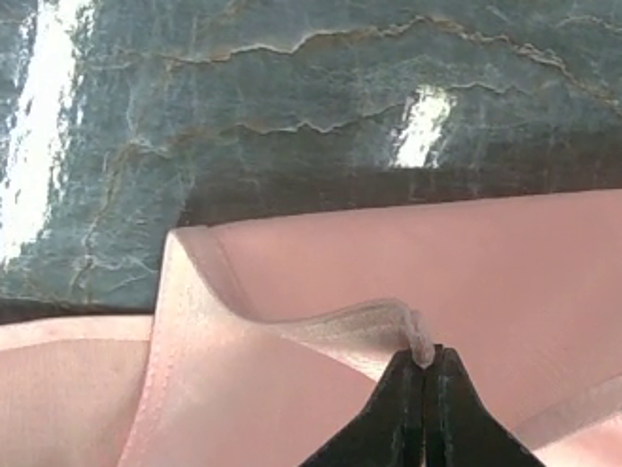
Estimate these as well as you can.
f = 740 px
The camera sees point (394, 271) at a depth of 0.21 metres.
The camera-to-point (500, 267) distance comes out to 0.21 metres.
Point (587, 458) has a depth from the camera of 0.23 metres.
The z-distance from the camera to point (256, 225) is 0.21 metres.
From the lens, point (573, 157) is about 0.21 metres away.
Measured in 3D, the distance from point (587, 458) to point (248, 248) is 0.13 metres.
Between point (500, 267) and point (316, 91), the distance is 0.07 metres.
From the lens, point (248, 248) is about 0.21 metres away.
